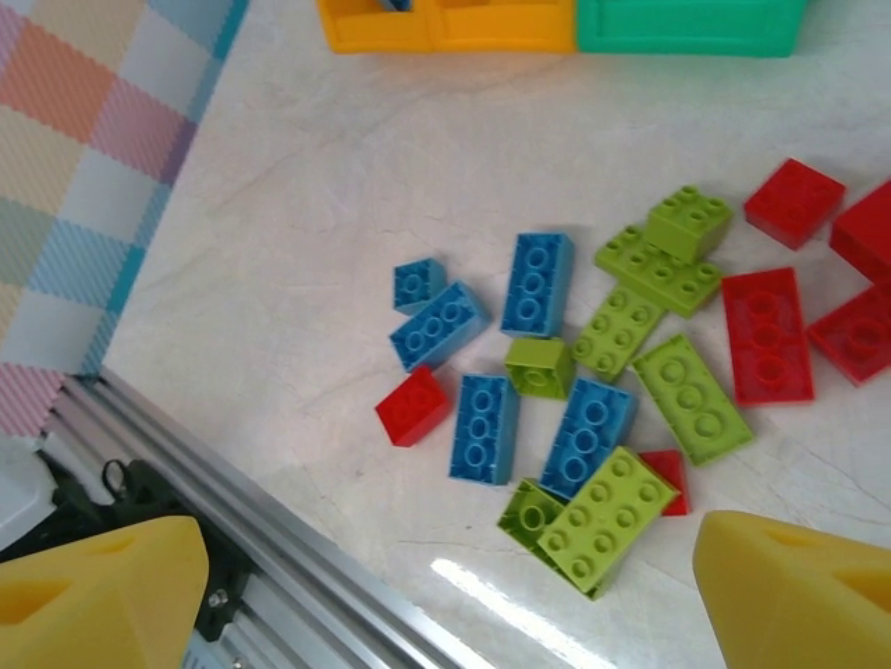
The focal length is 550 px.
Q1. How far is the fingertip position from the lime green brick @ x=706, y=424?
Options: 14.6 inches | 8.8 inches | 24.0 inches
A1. 8.8 inches

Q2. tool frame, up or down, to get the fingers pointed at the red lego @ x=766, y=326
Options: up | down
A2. down

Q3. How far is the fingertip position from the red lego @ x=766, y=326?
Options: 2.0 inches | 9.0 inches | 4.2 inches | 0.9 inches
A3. 9.0 inches

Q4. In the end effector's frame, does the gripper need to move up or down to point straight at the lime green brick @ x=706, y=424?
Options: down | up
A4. down

